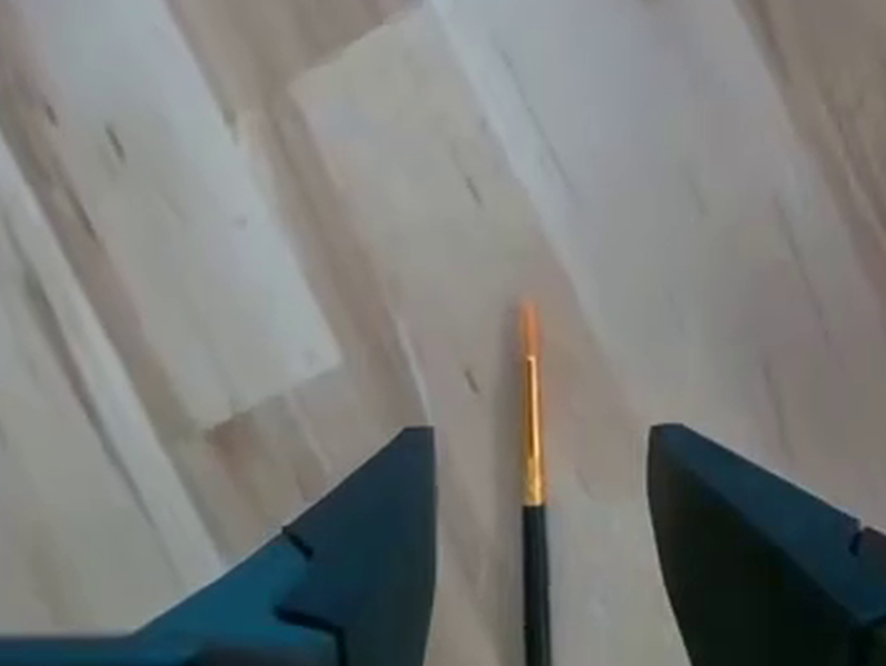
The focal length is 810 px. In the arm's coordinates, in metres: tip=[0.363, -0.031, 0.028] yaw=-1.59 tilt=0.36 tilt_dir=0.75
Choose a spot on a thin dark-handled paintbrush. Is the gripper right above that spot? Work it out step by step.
Thin dark-handled paintbrush: pixel (531, 401)
Spot straight below the gripper: (591, 399)
Gap right in the image ≈ -0.011 m
Gap up in the image ≈ -0.001 m
Image right, in the arm's axes = (cos(yaw), sin(yaw)) = (cos(-1.59), sin(-1.59)) = (-0.019, -1.000)
Image up, in the arm's axes = (-sin(yaw), cos(yaw)) = (1.000, -0.019)
Move = gap right × image right + gap up × image up = -0.011 × (-0.019, -1.000) + (-0.001) × (1.000, -0.019) = (-0.001, 0.011) m
New position = tip + move = (0.363, -0.031) + (-0.001, 0.011) = (0.362, -0.020) m
Length of the move = √((-0.001)² + 0.011²) = 0.011 m
Lined up (within 0.02 m)? 0.011 < 0.02, so yes
